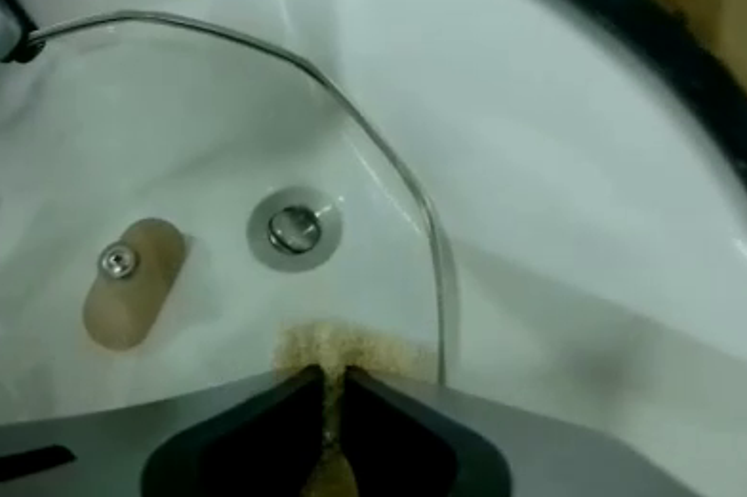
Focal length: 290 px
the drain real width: 6cm
